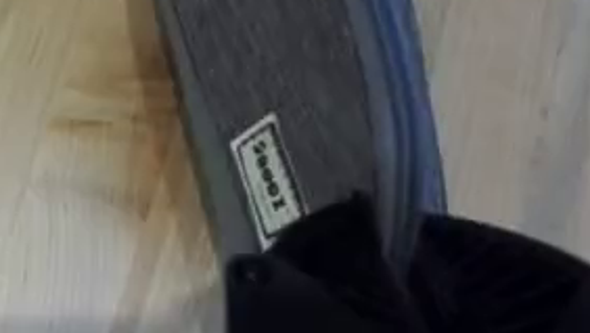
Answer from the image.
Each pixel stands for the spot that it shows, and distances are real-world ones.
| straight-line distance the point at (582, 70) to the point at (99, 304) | 0.21m |
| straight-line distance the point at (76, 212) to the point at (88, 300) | 0.03m |
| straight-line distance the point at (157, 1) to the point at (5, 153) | 0.08m |
